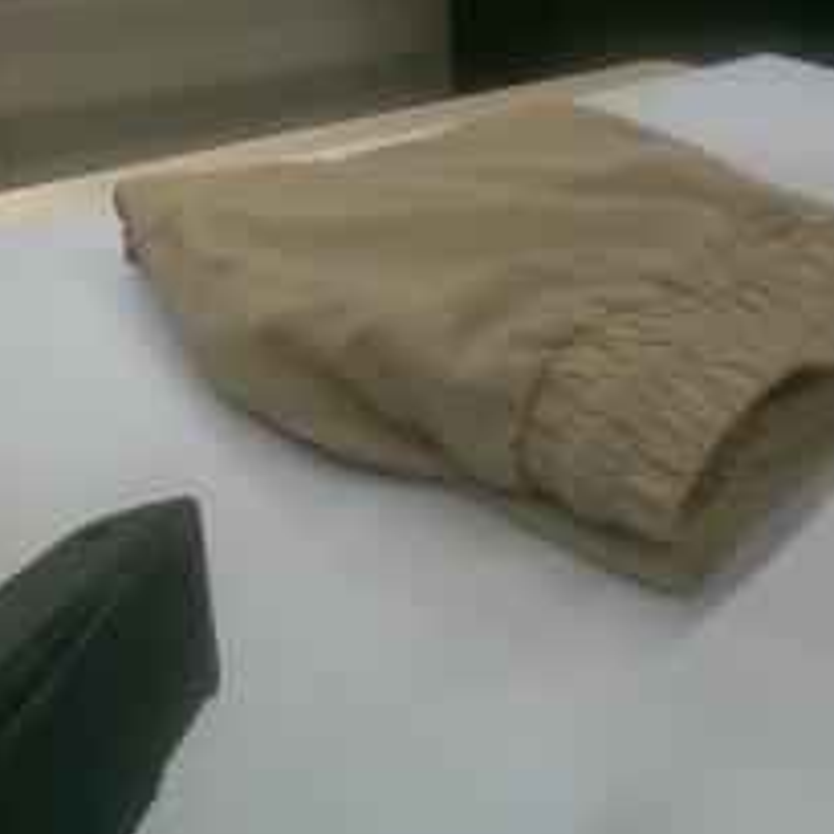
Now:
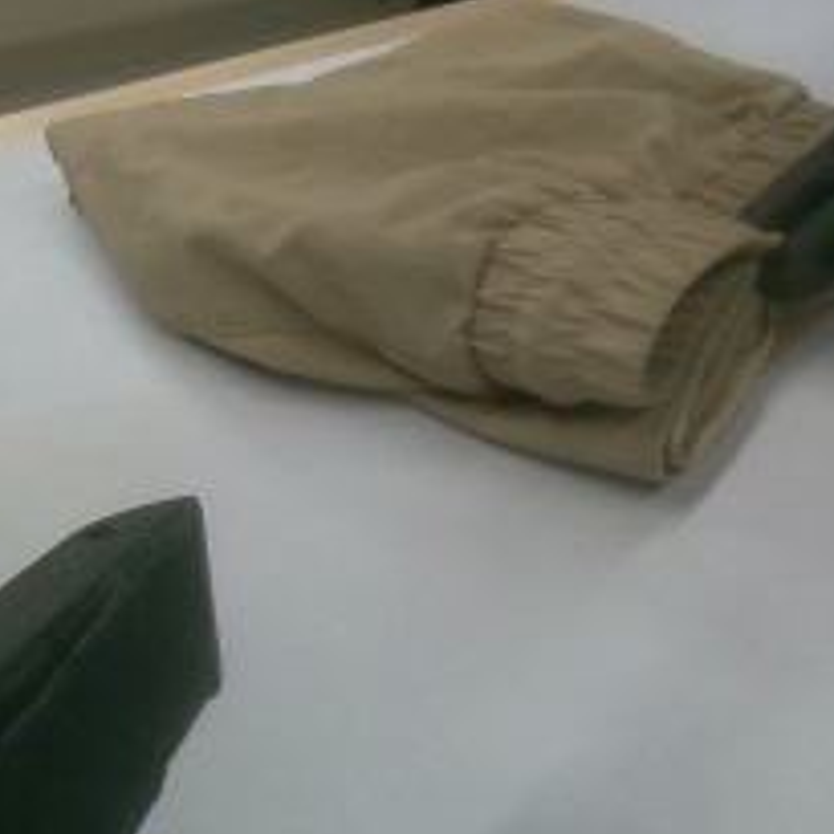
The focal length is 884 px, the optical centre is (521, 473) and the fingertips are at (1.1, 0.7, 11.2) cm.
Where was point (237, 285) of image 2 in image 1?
[303, 373]
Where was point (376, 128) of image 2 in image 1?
[440, 225]
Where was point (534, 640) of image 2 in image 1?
[558, 719]
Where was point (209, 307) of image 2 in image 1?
[274, 392]
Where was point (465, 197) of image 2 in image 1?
[527, 306]
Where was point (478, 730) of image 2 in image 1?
[495, 792]
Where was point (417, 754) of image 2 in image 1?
[433, 808]
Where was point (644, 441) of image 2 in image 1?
[676, 564]
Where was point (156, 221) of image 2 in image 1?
[228, 306]
